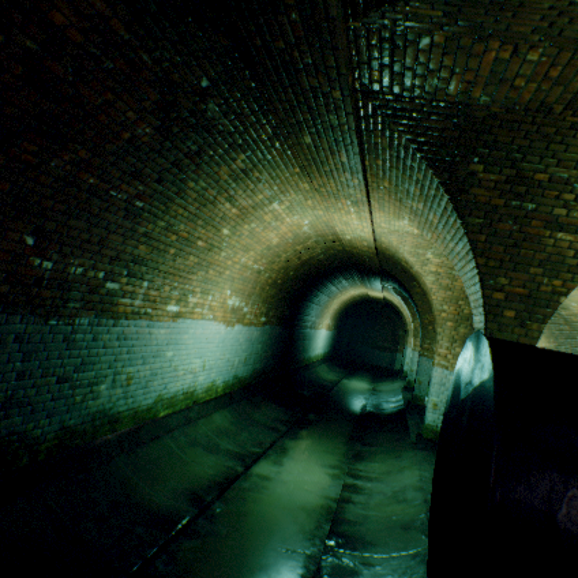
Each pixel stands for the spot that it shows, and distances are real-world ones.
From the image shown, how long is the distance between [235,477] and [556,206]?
6.02 meters

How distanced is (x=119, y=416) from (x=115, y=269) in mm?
2210

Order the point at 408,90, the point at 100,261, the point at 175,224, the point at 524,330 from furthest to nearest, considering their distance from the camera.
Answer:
1. the point at 175,224
2. the point at 100,261
3. the point at 524,330
4. the point at 408,90

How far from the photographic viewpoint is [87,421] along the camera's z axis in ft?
18.9

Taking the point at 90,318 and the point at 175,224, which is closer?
the point at 90,318

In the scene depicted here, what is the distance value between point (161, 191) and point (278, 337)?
9.18m

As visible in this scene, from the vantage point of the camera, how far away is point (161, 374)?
23.9ft

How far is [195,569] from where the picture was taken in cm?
482

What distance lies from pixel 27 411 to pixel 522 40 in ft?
17.9

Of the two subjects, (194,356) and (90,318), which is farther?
(194,356)

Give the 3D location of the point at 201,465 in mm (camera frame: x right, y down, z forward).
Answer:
(-1362, 2785, 7216)

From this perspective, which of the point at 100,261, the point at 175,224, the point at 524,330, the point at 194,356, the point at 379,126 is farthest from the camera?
the point at 194,356

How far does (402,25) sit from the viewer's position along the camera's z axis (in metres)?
2.78

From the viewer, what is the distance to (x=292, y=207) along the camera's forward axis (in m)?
7.82

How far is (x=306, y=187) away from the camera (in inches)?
271

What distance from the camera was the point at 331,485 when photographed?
781 centimetres

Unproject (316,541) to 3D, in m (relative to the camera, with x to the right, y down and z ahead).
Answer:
(0.38, 3.28, 5.79)

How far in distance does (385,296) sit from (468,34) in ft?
71.4

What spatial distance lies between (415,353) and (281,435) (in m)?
11.0

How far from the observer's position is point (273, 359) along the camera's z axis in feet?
46.0

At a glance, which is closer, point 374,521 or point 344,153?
point 344,153

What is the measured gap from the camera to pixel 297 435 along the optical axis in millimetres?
10655

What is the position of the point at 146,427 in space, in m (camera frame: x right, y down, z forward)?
(-2.12, 2.08, 6.96)
